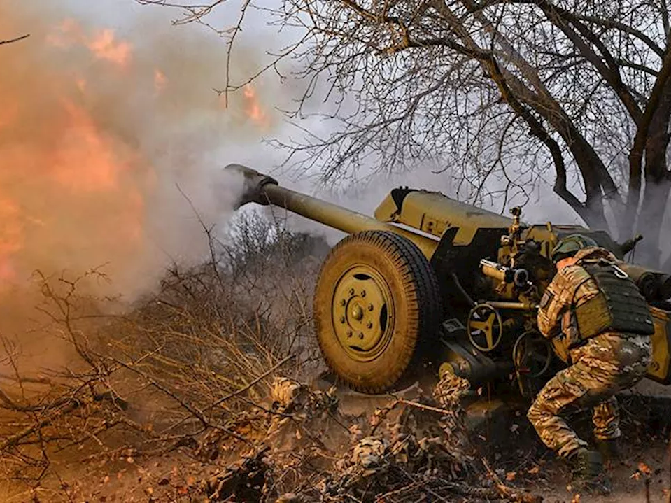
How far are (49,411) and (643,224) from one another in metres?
6.88

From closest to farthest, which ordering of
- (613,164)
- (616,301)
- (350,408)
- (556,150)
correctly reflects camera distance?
(616,301) < (350,408) < (556,150) < (613,164)

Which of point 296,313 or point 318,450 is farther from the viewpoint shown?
point 296,313

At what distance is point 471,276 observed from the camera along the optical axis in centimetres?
608

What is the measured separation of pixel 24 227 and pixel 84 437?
84.2 inches

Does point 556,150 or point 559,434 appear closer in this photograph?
point 559,434

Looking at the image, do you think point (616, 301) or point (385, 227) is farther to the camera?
point (385, 227)

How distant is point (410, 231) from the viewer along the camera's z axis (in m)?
6.78

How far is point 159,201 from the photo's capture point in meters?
8.10

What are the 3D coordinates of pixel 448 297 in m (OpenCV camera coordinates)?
(0.89, 0.36, 6.08)

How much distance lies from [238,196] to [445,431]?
423cm

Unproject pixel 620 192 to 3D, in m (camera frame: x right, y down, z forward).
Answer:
(3.74, -0.78, 10.16)

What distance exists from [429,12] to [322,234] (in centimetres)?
304

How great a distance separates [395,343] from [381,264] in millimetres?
610

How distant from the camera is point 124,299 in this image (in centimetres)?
875

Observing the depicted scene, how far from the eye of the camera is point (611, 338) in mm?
5041

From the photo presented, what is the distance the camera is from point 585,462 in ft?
16.8

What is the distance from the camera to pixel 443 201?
6.85 metres

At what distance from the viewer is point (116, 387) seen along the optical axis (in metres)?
7.69

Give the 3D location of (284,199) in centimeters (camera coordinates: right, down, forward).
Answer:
(-54, -55, 814)

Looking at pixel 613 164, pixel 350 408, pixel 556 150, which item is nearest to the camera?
pixel 350 408

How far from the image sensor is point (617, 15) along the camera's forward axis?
8.67 m

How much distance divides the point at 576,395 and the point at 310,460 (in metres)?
1.89
